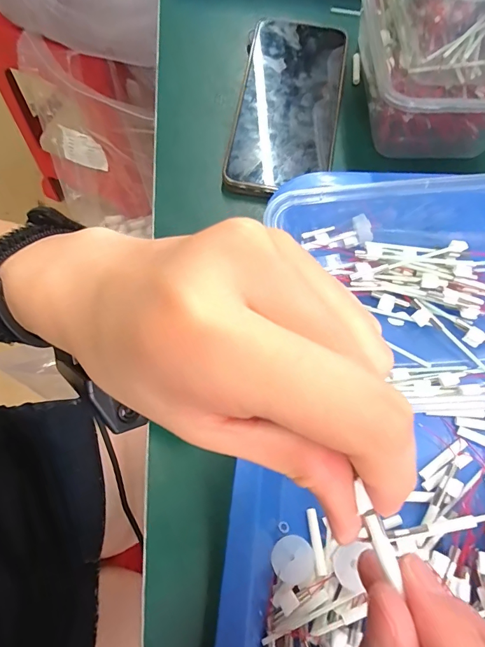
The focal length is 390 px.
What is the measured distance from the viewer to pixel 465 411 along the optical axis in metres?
0.218

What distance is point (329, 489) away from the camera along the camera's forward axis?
104 mm

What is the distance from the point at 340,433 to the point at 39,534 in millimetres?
376

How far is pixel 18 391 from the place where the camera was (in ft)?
1.433

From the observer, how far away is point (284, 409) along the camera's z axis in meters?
0.075

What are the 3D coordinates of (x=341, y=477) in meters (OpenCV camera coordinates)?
(0.026, 0.041, 0.103)

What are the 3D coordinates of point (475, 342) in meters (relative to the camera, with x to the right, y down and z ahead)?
(0.135, 0.011, 0.226)

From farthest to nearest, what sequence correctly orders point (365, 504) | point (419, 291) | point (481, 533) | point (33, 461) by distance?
1. point (33, 461)
2. point (419, 291)
3. point (481, 533)
4. point (365, 504)

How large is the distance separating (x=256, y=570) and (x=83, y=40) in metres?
0.797

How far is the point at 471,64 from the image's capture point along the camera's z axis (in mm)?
231

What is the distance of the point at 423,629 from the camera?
9.2cm

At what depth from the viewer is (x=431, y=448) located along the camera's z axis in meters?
0.214

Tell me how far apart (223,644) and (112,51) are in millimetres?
808

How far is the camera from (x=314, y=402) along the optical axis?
7.5cm

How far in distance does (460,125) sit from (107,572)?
1.789 ft

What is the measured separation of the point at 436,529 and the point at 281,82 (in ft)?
1.024

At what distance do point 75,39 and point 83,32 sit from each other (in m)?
0.023

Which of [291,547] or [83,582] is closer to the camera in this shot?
[291,547]

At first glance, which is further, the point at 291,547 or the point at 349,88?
the point at 349,88

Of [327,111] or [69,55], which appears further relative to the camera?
[69,55]

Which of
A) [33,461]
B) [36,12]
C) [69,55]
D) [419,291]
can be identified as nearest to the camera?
[419,291]

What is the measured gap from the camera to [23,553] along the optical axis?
1.044 ft

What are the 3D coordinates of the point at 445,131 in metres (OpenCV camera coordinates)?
(0.158, -0.150, 0.304)
